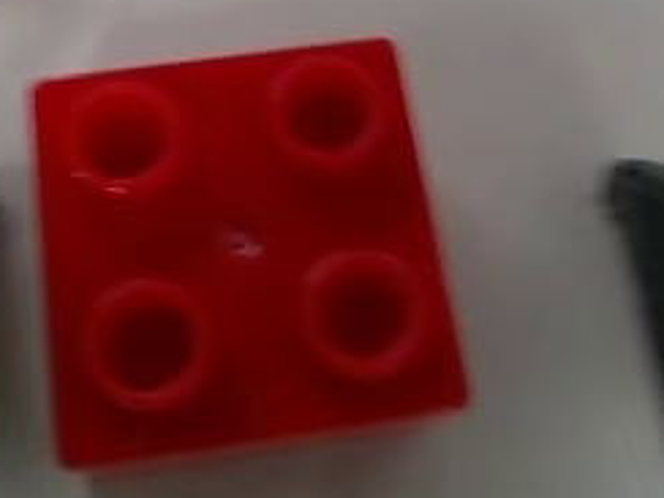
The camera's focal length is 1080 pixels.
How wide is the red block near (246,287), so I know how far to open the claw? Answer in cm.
Measured across, the red block near (246,287) comes to 3.2 cm.

